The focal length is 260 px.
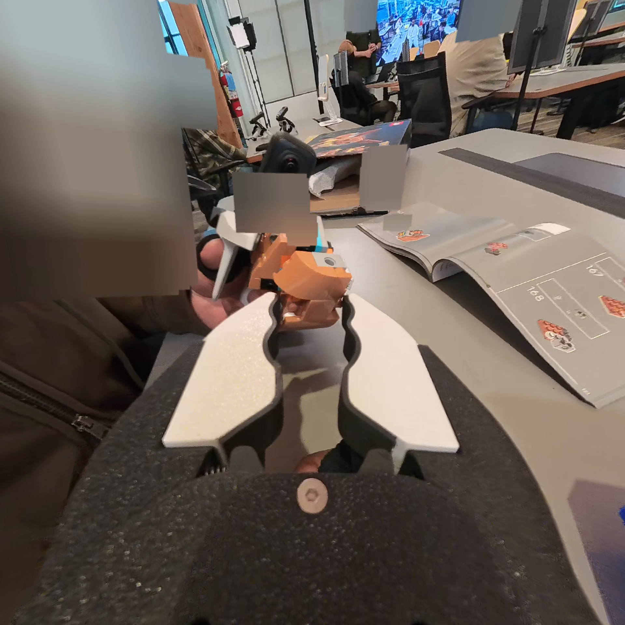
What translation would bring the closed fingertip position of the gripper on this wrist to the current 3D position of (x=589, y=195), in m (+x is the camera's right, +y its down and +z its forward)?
(0.383, -0.154, 0.218)

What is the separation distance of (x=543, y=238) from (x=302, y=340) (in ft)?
0.823

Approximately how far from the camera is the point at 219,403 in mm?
71

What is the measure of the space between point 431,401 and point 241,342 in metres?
0.064

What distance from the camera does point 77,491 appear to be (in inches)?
2.10

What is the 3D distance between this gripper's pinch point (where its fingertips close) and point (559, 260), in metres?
0.241

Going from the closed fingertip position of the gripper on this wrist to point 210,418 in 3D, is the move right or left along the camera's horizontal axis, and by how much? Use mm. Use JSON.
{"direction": "left", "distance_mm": 26}

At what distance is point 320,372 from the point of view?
0.769 ft

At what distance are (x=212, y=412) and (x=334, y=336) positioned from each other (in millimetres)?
200

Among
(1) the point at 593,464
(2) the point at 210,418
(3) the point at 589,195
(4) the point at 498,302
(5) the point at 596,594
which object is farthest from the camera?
(3) the point at 589,195

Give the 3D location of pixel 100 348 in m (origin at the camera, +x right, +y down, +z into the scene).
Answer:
(-0.187, 0.032, 0.231)

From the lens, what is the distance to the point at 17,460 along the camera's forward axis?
150 millimetres

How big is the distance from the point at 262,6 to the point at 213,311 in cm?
707.3

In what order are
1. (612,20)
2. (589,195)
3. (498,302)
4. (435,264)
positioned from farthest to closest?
(612,20), (589,195), (435,264), (498,302)

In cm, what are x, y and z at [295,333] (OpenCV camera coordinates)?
(-1.8, 2.2, 27.6)

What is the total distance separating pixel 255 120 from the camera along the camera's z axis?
1981 millimetres

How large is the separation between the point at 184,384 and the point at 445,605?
0.072 m

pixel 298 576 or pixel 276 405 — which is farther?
pixel 276 405

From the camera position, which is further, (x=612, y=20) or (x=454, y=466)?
(x=612, y=20)

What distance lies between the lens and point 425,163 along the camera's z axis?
0.591 meters

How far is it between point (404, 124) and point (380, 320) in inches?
25.96

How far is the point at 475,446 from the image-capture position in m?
0.063

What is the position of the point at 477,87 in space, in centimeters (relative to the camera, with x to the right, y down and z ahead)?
(114.5, -156.2, 181.7)

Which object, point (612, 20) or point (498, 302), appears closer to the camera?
point (498, 302)

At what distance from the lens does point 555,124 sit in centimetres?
325.1

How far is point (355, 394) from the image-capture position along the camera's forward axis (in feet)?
0.246

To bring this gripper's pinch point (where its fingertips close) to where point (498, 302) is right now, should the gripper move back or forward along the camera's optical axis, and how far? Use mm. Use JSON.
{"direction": "forward", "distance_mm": 71}
